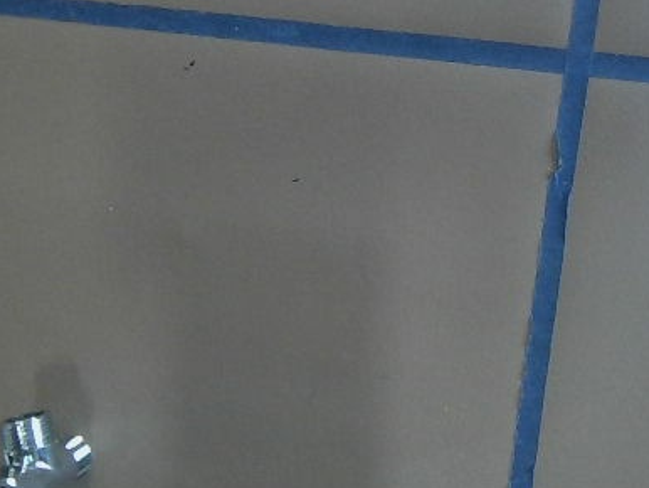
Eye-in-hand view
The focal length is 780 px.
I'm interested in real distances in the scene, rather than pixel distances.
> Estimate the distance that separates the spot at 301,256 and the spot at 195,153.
My estimate is 6.3 centimeters.
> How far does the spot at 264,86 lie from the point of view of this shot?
The depth is 32.9 centimeters.
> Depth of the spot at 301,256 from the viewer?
About 33.3 centimeters from the camera.
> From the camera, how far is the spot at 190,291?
About 34.3 centimeters.
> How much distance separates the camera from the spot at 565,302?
It's 31.7 centimeters away.
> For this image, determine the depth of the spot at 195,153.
It's 33.7 centimeters away.
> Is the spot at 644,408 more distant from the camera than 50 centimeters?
nope
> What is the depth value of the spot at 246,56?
Its depth is about 32.9 centimeters.
